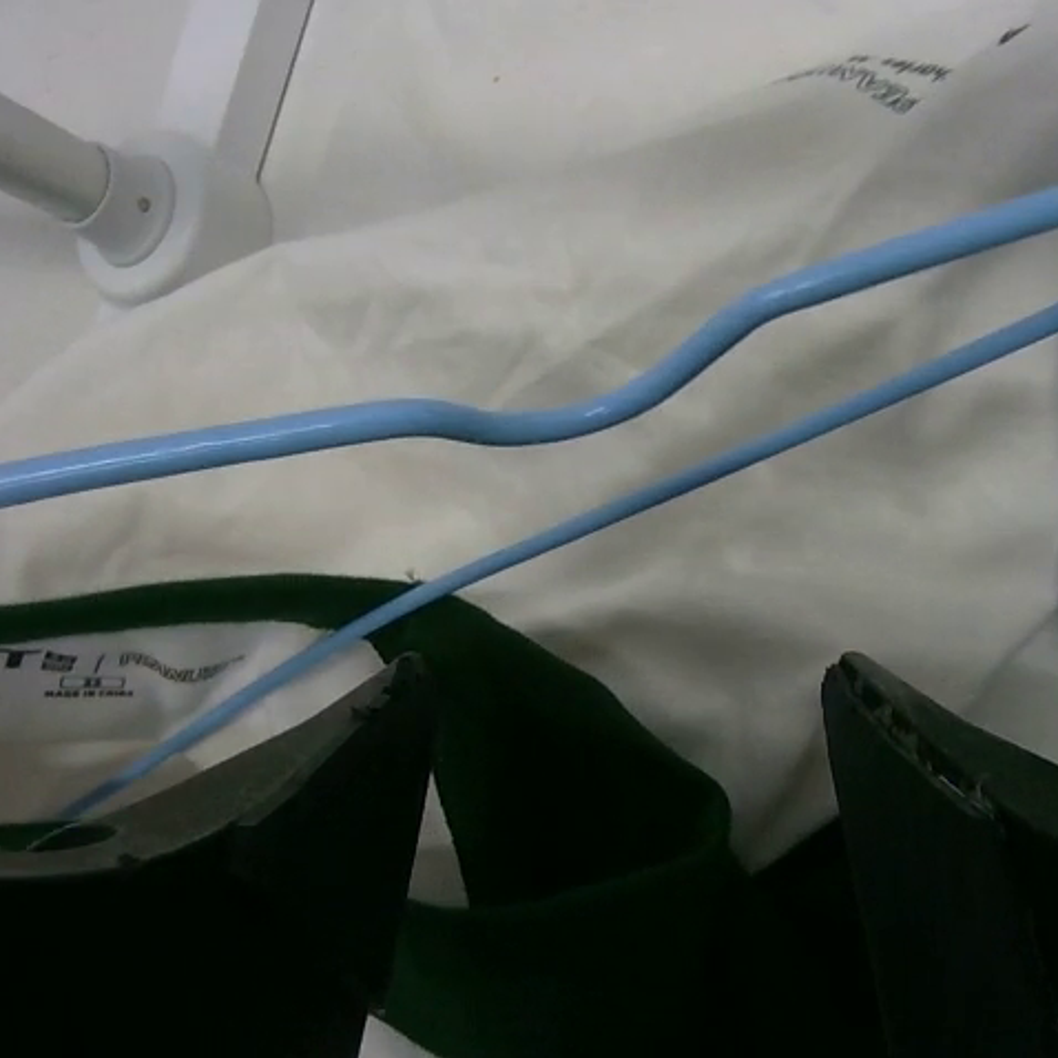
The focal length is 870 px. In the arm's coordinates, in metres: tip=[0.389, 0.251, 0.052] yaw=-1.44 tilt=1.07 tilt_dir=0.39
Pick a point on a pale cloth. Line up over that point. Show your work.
Pale cloth: at (583, 465)
Where the gripper would land: (697, 676)
Gap right in the picture ≈ -0.024 m
Gap up in the picture ≈ 0.047 m
Picture right, in the arm's axes = (cos(yaw), sin(yaw)) = (cos(-1.44), sin(-1.44)) = (0.130, -0.991)
Picture up, in the arm's axes = (-sin(yaw), cos(yaw)) = (0.991, 0.130)
Move = gap right × picture right + gap up × picture up = -0.024 × (0.130, -0.991) + 0.047 × (0.991, 0.130) = (0.043, 0.030) m
New position = tip + move = (0.389, 0.251) + (0.043, 0.030) = (0.432, 0.281) m
Distance to move = √(0.043² + 0.030²) = 0.052 m
Lined up before moving (within 0.02 m)? 0.052 ≥ 0.02, so no
